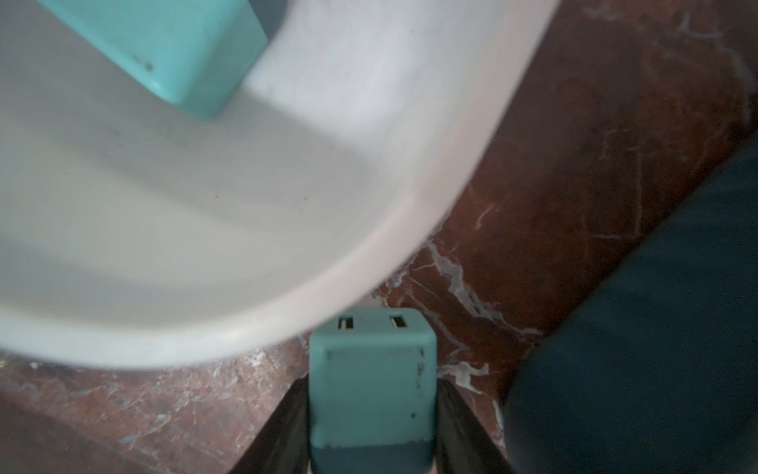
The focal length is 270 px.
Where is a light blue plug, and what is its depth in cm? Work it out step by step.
Pixel: (372, 379)
Edges: (308, 391), (436, 391)
Size in the image = 436 - 308 = 128 px
Physical size ~ 3.9 cm
Depth = focal length * physical size / size in the image = 270 * 3.9 / 128 = 8.2 cm
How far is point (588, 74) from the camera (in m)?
0.103
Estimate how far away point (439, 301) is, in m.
0.108
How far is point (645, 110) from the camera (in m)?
0.106
